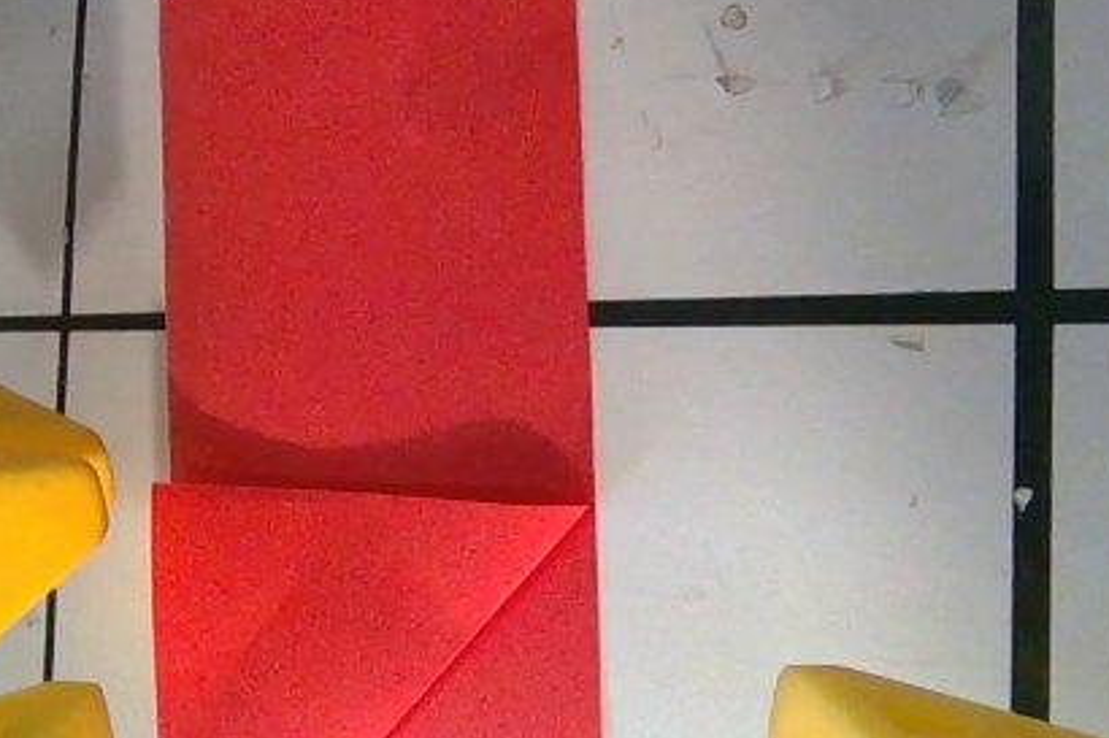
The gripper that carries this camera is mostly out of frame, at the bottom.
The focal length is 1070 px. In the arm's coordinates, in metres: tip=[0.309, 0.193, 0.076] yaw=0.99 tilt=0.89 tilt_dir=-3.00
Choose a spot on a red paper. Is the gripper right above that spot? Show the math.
Red paper: pixel (377, 612)
Where the gripper would land: (744, 648)
Gap right in the image ≈ -0.065 m
Gap up in the image ≈ 0.003 m
Image right, in the arm's axes = (cos(yaw), sin(yaw)) = (cos(0.99), sin(0.99)) = (0.549, 0.836)
Image up, in the arm's axes = (-sin(yaw), cos(yaw)) = (-0.836, 0.549)
Move = gap right × image right + gap up × image up = -0.065 × (0.549, 0.836) + 0.003 × (-0.836, 0.549) = (-0.038, -0.053) m
Goal = tip + move = (0.309, 0.193) + (-0.038, -0.053) = (0.271, 0.140) m
Distance to move = √((-0.038)² + (-0.053)²) = 0.065 m
Lined up (within 0.02 m)? 0.065 ≥ 0.02, so no
